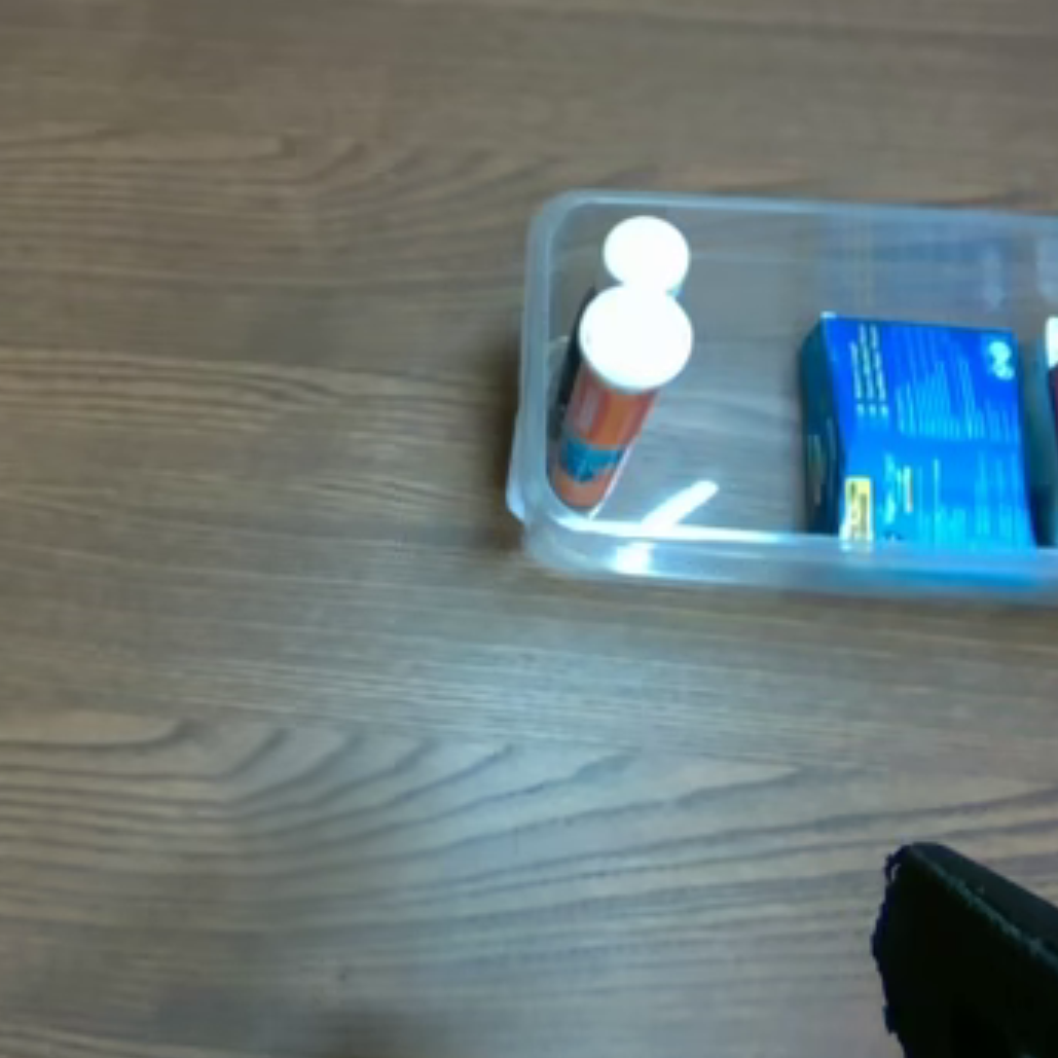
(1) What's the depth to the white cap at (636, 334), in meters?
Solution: It's 0.305 meters away.
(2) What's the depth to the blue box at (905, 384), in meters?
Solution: It's 0.414 meters away.
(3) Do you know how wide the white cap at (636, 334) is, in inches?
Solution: Somewhere near 1.3 inches.
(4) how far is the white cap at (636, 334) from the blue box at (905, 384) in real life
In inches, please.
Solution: ~6.9 inches
